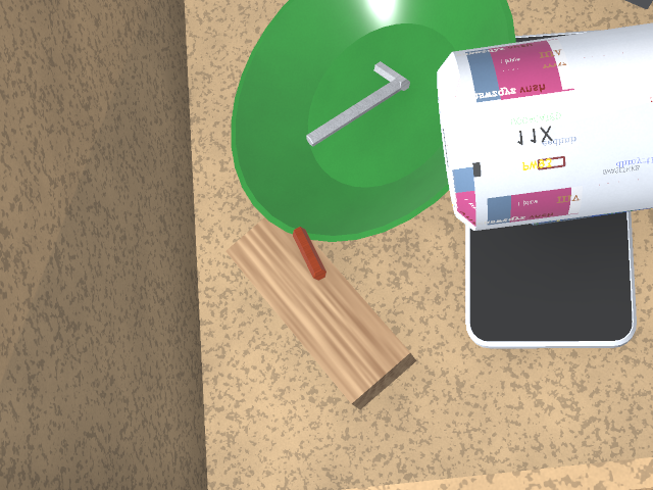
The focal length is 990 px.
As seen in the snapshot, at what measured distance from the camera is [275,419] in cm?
47.4

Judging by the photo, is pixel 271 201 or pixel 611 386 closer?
pixel 611 386

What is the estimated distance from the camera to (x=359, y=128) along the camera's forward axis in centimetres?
48.6

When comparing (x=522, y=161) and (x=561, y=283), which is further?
(x=561, y=283)

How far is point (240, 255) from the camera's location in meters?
0.478

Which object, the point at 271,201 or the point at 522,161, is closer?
the point at 522,161

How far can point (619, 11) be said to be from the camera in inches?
19.47

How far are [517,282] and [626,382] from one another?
6.6cm

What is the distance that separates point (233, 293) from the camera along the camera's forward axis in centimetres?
49.7

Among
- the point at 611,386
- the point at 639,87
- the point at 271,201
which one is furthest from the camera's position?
the point at 271,201

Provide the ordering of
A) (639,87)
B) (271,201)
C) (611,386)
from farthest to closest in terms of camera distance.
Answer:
(271,201) > (611,386) > (639,87)

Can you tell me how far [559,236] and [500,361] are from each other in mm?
65

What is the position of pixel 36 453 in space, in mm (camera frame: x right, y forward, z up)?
(-93, 316, -67)

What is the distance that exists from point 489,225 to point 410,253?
12.3cm

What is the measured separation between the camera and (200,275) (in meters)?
0.504

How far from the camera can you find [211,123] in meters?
0.527

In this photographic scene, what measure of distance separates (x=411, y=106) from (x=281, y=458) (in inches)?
7.05

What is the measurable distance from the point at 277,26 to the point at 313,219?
0.377 feet

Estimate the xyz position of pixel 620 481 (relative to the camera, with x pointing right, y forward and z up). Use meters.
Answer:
(0.068, 0.229, -0.055)

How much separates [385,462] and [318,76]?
0.652 feet

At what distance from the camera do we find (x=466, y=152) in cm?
34.0

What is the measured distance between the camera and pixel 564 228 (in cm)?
46.1

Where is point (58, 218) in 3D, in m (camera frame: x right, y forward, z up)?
(-0.097, 0.357, 0.009)
